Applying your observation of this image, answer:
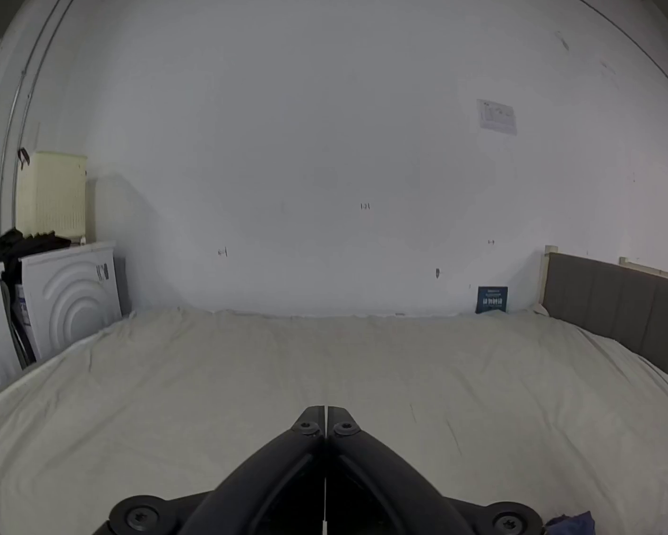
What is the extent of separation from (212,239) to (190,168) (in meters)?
0.365

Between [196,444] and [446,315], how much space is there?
1040 millimetres

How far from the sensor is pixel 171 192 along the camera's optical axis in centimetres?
113.3

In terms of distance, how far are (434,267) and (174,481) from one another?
1174mm

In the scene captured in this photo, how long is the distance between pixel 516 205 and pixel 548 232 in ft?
0.851

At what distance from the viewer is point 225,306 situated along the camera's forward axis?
47.30 inches

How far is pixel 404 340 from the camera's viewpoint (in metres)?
0.839

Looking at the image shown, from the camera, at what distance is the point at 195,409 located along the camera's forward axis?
0.444 metres

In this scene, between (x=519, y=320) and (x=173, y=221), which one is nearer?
(x=519, y=320)

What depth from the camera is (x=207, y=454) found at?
0.336 metres

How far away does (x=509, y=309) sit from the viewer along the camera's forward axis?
3.858 feet

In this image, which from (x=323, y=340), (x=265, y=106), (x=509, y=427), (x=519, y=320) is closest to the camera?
(x=509, y=427)

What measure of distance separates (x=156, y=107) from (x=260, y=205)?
0.849 m

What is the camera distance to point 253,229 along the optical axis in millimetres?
1151

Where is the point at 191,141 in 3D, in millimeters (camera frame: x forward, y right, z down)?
(1094, -676, -620)

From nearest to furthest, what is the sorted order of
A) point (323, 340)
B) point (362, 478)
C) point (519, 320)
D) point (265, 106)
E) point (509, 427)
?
point (362, 478) → point (509, 427) → point (323, 340) → point (519, 320) → point (265, 106)

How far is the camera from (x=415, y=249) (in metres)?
1.151

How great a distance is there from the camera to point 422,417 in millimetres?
450

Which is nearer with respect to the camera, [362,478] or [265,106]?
[362,478]

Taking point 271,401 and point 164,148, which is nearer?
point 271,401

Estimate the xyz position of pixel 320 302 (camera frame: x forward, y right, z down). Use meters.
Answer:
(1.187, -0.062, 0.153)

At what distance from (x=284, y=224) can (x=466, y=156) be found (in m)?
0.886

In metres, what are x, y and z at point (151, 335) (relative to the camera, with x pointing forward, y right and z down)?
(0.782, -0.639, 0.226)
